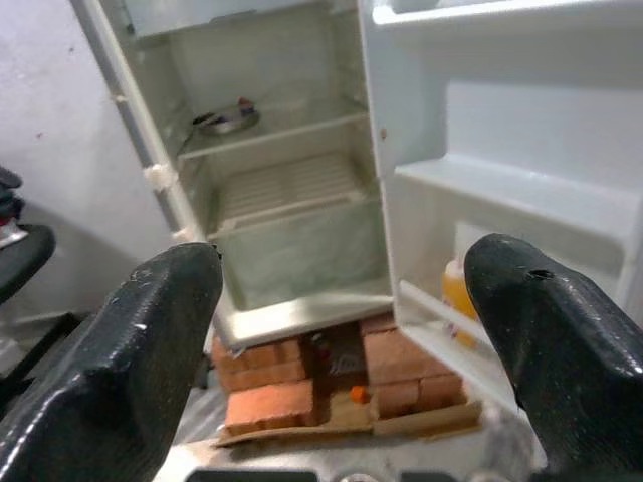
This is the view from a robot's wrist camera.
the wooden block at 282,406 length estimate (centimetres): 20.8
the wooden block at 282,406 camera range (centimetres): 95.4
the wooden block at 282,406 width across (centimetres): 10.0
